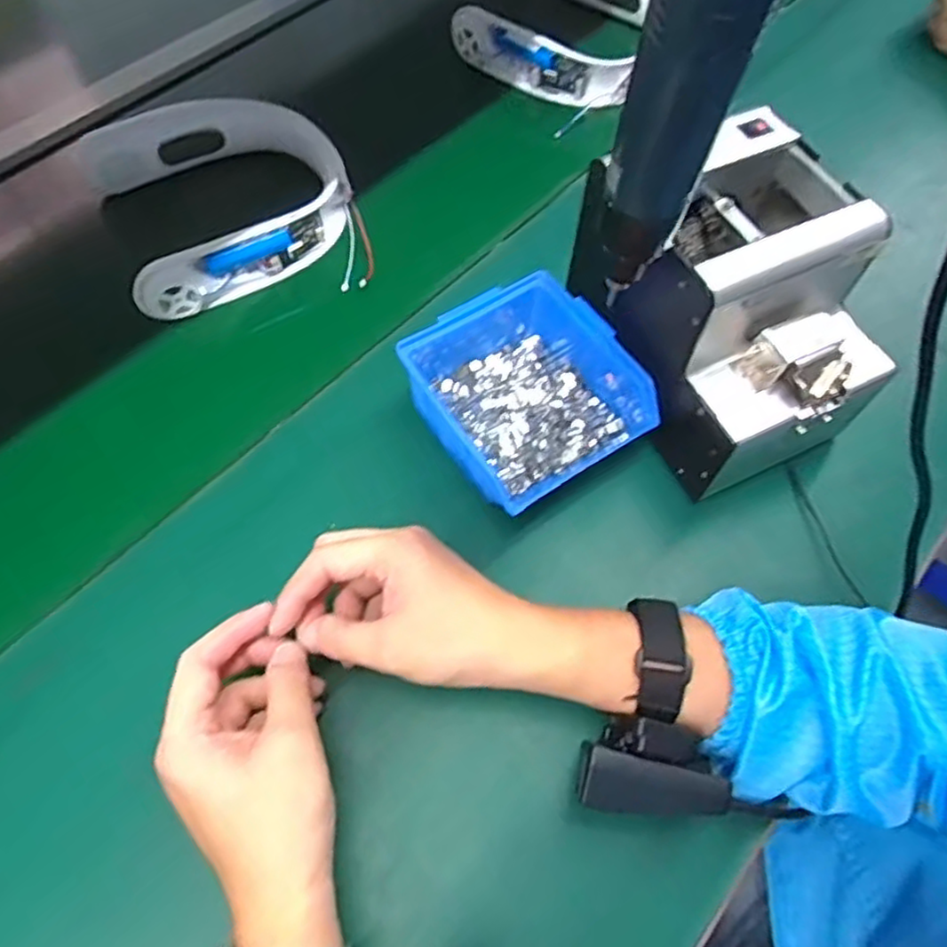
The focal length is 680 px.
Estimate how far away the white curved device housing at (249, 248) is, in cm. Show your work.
Opposite edges: (132, 284), (353, 196)
True size ≈ 19.9 cm
Apparent size = √((353 - 132)² + (284 - 196)²) = 238 px
Depth = focal length × true size / apparent size = 680 × 19.9 / 238 = 56.9 cm
